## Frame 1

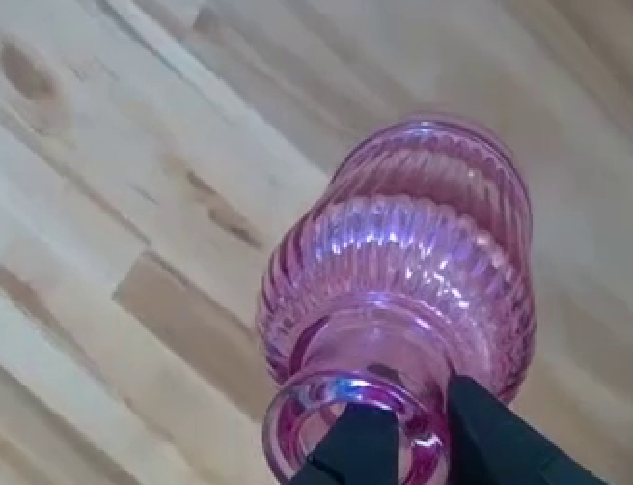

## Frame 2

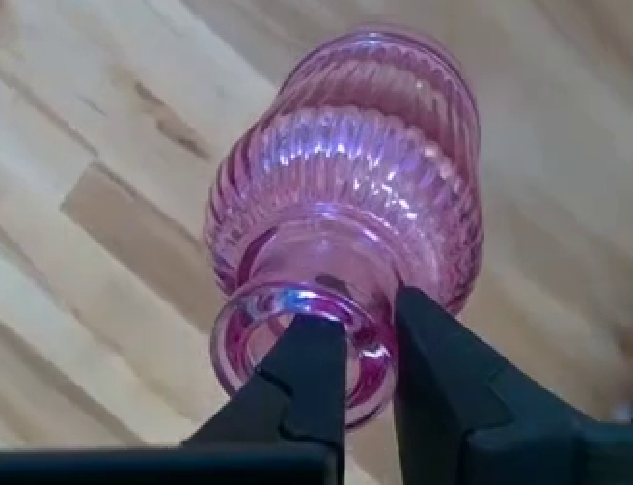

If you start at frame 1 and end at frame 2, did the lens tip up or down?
Down
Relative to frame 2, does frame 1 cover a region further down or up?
Up
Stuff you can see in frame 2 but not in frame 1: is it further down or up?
Down
